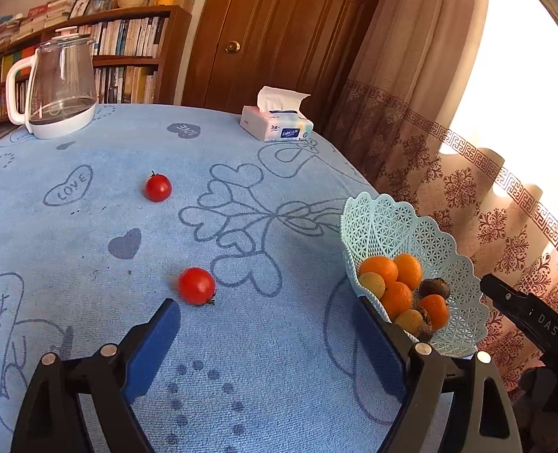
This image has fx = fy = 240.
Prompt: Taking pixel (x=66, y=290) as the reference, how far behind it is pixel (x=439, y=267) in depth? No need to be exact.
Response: About 14 cm further away.

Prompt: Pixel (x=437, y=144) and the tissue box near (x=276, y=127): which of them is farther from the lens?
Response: Farther: pixel (x=437, y=144)

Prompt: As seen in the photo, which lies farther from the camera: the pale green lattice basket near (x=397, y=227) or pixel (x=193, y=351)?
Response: The pale green lattice basket near (x=397, y=227).

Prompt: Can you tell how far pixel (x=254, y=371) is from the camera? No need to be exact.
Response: Roughly 14 cm from the viewpoint.

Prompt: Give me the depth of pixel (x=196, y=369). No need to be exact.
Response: The depth is 13 cm.

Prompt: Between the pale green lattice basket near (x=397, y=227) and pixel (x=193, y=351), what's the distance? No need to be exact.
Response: Just about 28 cm.

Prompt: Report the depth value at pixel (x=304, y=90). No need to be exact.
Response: Approximately 112 cm.

